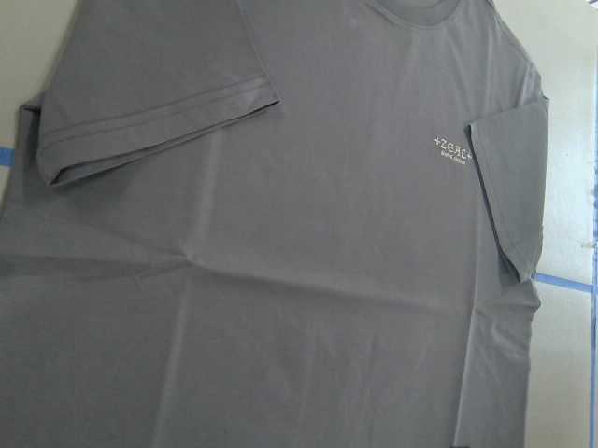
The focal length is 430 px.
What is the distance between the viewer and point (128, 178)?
267 millimetres

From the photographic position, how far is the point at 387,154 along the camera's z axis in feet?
1.256

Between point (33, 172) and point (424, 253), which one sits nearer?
point (33, 172)

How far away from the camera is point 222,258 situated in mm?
295

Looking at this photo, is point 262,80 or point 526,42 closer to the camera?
point 262,80

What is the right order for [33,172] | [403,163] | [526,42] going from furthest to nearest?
[526,42], [403,163], [33,172]

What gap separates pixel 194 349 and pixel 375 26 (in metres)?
0.310

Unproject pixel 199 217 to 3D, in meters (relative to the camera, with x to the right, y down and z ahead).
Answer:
(-0.066, -0.006, 0.289)

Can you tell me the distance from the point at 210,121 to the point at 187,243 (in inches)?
3.34

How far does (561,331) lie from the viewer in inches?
20.08

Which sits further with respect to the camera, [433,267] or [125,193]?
[433,267]

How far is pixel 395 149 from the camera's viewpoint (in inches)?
15.30

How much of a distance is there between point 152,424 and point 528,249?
407 millimetres

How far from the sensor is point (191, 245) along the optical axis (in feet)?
0.933

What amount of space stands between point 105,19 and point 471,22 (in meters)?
0.371

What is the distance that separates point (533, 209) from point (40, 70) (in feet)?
1.599

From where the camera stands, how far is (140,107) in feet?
0.898

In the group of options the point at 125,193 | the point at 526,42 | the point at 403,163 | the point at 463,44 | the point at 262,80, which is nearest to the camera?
the point at 125,193

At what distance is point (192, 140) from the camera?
29.0cm

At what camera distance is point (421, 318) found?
39.0 cm

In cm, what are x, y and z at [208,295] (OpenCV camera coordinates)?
(-6.0, 4.6, 28.8)

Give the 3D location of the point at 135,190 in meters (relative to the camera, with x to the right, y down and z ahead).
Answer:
(-0.102, -0.022, 0.269)

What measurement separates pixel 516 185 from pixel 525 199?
2.2 centimetres
